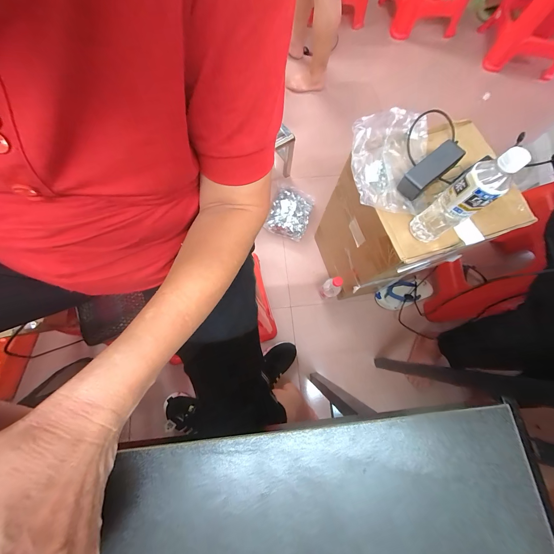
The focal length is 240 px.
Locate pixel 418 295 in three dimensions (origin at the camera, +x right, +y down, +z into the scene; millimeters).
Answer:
(570, 74, 953)

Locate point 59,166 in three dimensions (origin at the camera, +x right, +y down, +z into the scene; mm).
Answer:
(-151, -77, 163)

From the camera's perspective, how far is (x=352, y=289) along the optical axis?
78.0 centimetres

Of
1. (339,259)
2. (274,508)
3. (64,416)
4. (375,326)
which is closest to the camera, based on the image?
(64,416)

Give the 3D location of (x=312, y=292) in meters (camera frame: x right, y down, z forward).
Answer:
(0.144, 0.064, 0.960)

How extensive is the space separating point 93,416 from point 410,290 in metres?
1.021

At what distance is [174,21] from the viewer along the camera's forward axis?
0.123 metres

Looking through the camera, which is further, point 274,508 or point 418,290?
point 418,290

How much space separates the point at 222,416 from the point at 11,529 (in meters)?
0.263

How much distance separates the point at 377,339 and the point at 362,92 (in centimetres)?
169.6

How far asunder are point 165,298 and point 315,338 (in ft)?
2.791

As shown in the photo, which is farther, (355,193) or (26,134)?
(355,193)

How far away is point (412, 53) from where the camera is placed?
4.762 feet

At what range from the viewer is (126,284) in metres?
0.292

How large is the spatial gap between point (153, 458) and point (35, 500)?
5.8 cm

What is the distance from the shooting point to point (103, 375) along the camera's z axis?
0.145 m

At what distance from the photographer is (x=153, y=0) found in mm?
115

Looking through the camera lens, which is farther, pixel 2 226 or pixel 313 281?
pixel 313 281

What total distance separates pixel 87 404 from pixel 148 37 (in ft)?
0.678

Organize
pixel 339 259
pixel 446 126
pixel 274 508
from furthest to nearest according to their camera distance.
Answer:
pixel 339 259 → pixel 446 126 → pixel 274 508

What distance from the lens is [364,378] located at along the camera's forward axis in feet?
2.850

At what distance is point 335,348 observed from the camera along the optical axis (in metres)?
0.940

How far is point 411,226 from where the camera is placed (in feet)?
1.718
